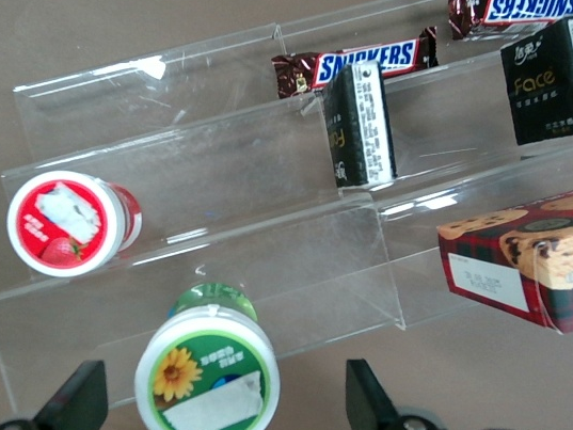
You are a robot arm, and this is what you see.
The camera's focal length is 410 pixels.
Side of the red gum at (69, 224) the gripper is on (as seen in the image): right
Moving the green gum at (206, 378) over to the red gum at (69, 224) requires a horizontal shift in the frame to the left.
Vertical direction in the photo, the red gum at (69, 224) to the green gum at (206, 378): down.
